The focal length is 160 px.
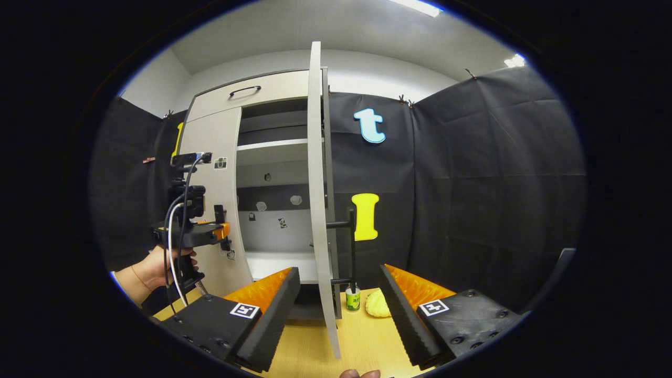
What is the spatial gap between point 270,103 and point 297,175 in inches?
13.97

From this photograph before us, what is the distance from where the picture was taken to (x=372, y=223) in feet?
2.555

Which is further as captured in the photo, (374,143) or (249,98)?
(374,143)

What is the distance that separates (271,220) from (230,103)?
534mm

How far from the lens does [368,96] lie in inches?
26.86

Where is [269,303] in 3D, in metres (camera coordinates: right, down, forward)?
(-0.044, 0.077, 0.075)

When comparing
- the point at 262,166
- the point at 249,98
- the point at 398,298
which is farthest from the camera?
the point at 262,166

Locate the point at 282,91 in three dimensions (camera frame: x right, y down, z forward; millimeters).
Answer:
(-146, -340, 302)

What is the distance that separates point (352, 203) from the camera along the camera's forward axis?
757 millimetres

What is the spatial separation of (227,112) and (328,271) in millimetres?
464

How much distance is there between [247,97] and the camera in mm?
284

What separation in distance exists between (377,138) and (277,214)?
62.7 cm

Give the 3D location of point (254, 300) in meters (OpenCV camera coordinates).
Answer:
(-0.057, 0.077, 0.075)

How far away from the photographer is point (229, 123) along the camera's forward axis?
0.269m

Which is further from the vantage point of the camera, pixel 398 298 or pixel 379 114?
pixel 379 114

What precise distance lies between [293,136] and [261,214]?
38.4cm

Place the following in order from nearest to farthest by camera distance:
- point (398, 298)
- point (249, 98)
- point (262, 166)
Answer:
point (398, 298)
point (249, 98)
point (262, 166)

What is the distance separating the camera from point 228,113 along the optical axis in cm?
26.6

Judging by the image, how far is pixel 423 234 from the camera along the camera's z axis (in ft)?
2.459

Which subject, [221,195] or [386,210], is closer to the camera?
[221,195]

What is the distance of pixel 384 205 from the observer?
0.771 meters

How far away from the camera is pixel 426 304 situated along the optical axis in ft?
0.205

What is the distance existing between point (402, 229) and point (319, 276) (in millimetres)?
766
